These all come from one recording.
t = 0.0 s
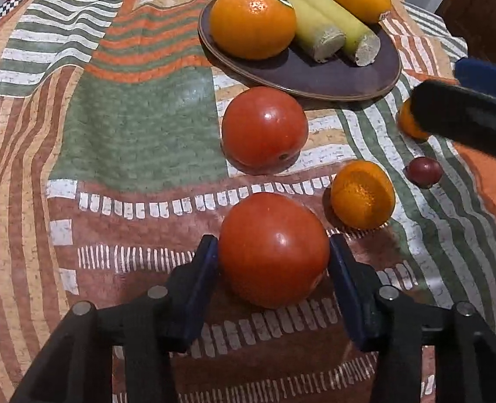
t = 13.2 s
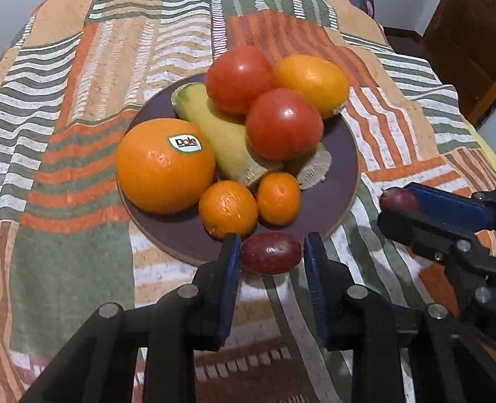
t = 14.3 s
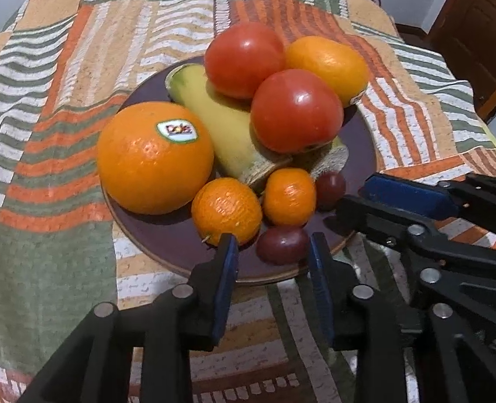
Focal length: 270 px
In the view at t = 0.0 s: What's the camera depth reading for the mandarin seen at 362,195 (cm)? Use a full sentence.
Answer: The distance from the camera to the mandarin seen at 362,195 is 12.2 cm.
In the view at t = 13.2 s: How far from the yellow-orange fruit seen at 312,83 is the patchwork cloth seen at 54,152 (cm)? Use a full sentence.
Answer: The yellow-orange fruit seen at 312,83 lies at a distance from the patchwork cloth seen at 54,152 of about 24.4 cm.
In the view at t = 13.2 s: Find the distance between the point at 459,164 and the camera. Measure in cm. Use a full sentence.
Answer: The point at 459,164 has a depth from the camera of 22.8 cm.
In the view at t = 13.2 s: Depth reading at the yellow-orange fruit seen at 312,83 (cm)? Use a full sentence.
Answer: The yellow-orange fruit seen at 312,83 is at a depth of 18.0 cm.
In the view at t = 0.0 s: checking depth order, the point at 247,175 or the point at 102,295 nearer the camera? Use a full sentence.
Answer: When the point at 247,175 and the point at 102,295 are compared by distance to the camera, the closer is the point at 102,295.
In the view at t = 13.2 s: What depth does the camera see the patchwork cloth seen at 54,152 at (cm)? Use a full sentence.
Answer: Measured from the camera, the patchwork cloth seen at 54,152 is 21.0 cm away.
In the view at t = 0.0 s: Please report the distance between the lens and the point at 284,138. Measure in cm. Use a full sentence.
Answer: Along the camera's viewing axis, the point at 284,138 is 13.0 cm out.
